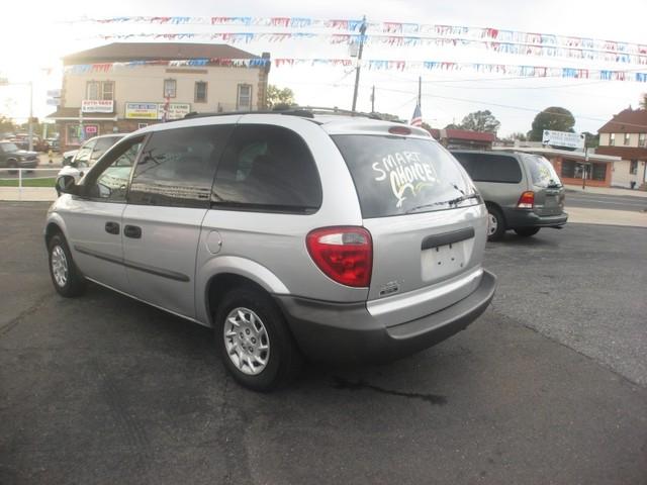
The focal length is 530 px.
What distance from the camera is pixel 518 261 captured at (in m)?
7.65

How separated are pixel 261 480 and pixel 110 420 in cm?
101

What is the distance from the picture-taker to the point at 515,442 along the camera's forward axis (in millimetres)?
2775

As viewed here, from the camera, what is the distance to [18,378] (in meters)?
3.38

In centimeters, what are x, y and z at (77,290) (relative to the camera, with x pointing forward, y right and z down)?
(504, -235, 46)

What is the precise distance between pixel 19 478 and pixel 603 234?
11.3m

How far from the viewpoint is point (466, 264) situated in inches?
140

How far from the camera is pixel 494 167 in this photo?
31.1 feet

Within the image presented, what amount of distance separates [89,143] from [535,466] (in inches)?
560

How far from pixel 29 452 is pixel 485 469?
223cm

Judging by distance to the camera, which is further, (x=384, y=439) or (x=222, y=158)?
(x=222, y=158)

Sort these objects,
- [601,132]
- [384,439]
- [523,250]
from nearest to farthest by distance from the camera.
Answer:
[384,439] < [523,250] < [601,132]

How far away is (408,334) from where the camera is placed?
116 inches

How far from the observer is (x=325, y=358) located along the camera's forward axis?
2920 mm

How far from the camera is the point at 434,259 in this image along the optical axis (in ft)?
10.5

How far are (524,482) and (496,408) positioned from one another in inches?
27.9

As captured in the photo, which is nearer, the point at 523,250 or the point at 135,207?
the point at 135,207

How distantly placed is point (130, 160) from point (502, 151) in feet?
24.5

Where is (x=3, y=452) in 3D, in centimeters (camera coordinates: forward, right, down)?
(260, -157, 103)

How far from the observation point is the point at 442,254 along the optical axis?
3275 mm

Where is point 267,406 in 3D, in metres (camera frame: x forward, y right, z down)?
(3.11, -0.33, 0.97)

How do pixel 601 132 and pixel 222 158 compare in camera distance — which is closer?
pixel 222 158

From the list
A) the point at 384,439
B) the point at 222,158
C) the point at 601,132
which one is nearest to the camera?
the point at 384,439
